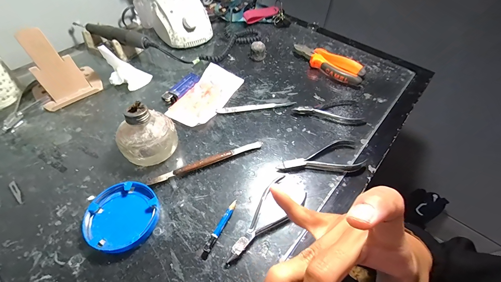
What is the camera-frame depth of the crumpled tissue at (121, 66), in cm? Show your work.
Edges: (97, 47), (150, 80)
Physical size parallel to the image plane ≈ 11.0 cm
Apparent size = √((150 − 97)² + (80 − 47)²) = 62 px
Focal length ≈ 230 px
Depth = focal length × physical size ÷ apparent size = 230 × 11.0 ÷ 62 = 40.8 cm
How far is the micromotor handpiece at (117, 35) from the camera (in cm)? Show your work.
Edges: (72, 24), (150, 40)
Physical size parallel to the image plane ≈ 15.5 cm
Apparent size = √((150 − 72)² + (40 − 24)²) = 80 px
Depth = focal length × physical size ÷ apparent size = 230 × 15.5 ÷ 80 = 44.6 cm
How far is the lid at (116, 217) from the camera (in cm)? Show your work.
Edges: (83, 217), (159, 217)
Physical size parallel to the image plane ≈ 9.0 cm
Apparent size = 159 − 83 = 76 px
Depth = focal length × physical size ÷ apparent size = 230 × 9.0 ÷ 76 = 27.2 cm
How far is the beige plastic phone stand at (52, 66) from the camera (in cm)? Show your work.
Edges: (32, 27), (65, 106)
Physical size parallel to the image plane ≈ 13.9 cm
Apparent size = √((65 − 32)² + (106 − 27)²) = 86 px
Depth = focal length × physical size ÷ apparent size = 230 × 13.9 ÷ 86 = 37.2 cm
